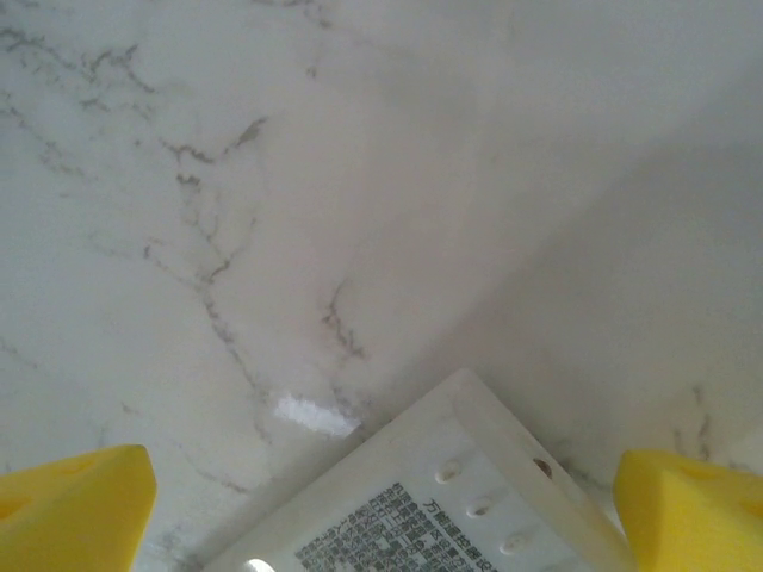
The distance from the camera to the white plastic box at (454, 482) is 90 mm.
